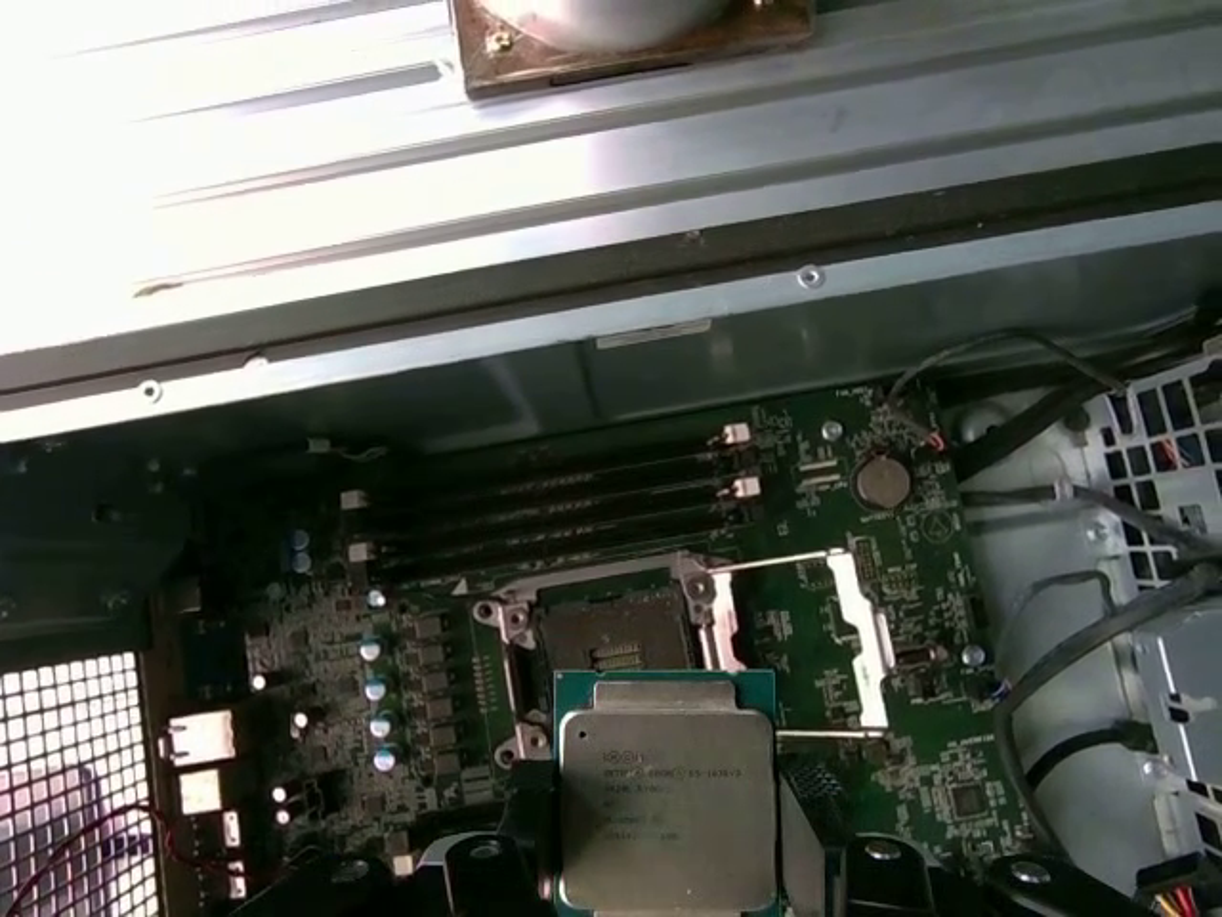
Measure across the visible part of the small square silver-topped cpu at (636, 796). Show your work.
Physical span: about 4.0 cm
Edges: (562, 796), (774, 796)
Span in pixels = 774 - 562 = 212 px
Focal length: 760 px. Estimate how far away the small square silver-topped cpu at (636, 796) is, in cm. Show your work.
Distance from the camera = focal length * physical span / span in pixels = 760 * 4.0 / 212 = 14.3 cm
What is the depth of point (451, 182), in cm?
33.7
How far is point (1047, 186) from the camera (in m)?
0.153
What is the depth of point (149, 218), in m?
0.339
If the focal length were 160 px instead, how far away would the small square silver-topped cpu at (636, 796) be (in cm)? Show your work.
Distance from the camera = focal length * physical span / span in pixels = 160 * 4.0 / 212 = 3.0 cm
